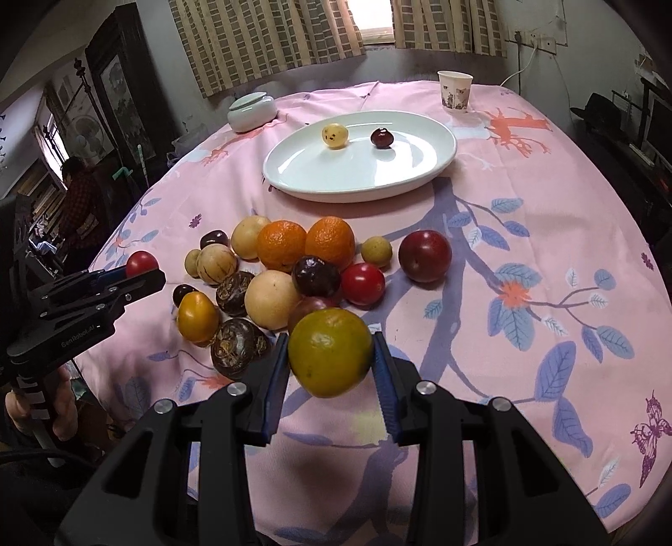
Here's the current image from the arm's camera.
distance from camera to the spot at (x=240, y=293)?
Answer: Around 20.1 centimetres
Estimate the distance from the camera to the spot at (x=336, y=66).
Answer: Around 93.4 centimetres
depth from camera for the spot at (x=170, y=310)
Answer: Around 23.5 centimetres
